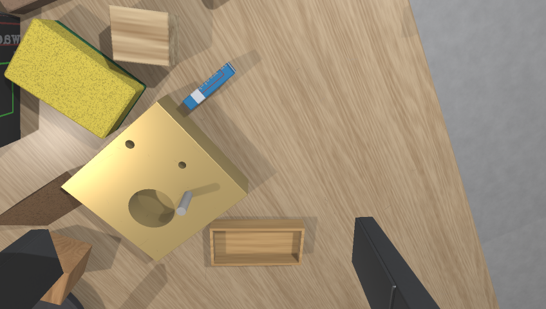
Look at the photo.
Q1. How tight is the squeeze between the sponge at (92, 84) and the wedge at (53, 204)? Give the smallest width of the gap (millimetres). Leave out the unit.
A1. 72

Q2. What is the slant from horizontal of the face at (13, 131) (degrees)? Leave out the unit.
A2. 90

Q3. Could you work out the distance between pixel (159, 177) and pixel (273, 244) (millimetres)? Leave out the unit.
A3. 160

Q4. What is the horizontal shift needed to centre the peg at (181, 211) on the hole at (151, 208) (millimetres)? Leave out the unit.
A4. 40

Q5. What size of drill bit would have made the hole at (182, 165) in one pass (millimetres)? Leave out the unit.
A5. 7

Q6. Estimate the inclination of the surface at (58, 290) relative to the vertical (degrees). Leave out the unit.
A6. 90

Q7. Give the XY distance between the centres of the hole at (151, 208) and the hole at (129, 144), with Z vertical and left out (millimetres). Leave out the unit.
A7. 69

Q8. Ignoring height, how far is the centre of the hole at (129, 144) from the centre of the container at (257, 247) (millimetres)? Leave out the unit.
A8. 176

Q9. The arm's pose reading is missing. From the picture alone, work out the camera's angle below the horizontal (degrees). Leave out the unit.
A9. 68

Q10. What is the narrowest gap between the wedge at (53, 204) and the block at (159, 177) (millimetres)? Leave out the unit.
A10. 12

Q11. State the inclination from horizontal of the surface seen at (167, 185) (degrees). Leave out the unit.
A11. 0

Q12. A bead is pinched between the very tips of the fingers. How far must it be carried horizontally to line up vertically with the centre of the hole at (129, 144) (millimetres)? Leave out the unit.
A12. 97

